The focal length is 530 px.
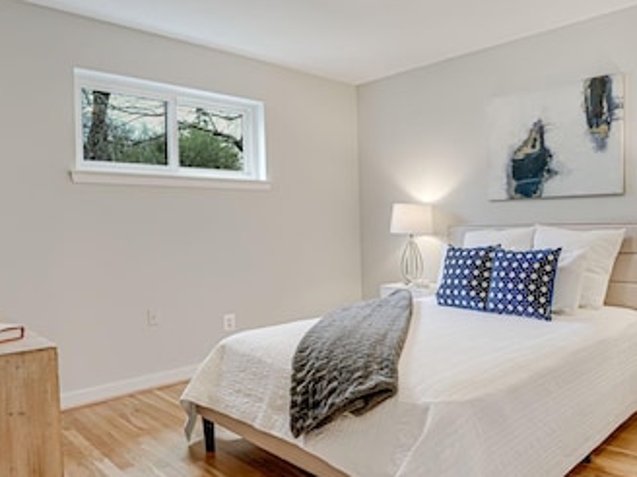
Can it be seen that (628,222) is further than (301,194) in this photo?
No

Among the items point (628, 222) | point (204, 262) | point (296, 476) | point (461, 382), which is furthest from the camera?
point (204, 262)

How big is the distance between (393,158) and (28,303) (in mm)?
2792

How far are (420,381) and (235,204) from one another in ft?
8.90

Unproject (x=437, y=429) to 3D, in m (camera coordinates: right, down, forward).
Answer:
(0.37, 0.57, 1.54)

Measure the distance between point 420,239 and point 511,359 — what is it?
2497 mm

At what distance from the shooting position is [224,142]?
4.31 m

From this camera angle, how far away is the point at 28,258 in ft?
11.2

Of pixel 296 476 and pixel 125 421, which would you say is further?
pixel 125 421

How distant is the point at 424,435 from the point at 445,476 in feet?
0.42

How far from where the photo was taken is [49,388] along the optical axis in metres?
1.53

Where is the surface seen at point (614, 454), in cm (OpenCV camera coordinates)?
(139, 102, 226)

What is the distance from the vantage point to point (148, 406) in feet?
11.3

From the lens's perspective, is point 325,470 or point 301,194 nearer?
point 325,470

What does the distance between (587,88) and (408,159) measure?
163 cm

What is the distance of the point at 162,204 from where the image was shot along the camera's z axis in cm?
387

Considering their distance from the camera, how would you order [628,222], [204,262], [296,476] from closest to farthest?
[296,476], [628,222], [204,262]

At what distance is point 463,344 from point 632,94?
2056 mm

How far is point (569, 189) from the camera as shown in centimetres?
330

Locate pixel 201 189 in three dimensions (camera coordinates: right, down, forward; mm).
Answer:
(-789, -354, 4036)

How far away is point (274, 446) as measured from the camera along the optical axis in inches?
89.0

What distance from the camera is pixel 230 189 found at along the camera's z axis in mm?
4156

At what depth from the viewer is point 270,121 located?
4390mm
